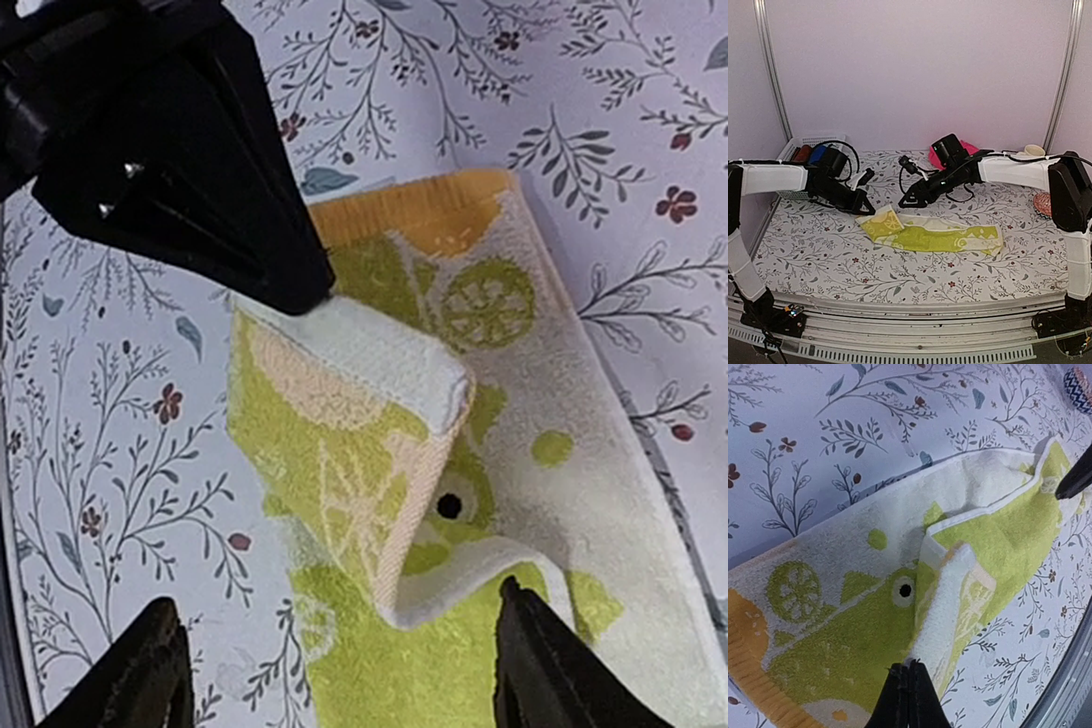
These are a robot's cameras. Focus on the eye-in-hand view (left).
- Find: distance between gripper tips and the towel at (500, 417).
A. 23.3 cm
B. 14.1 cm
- B. 14.1 cm
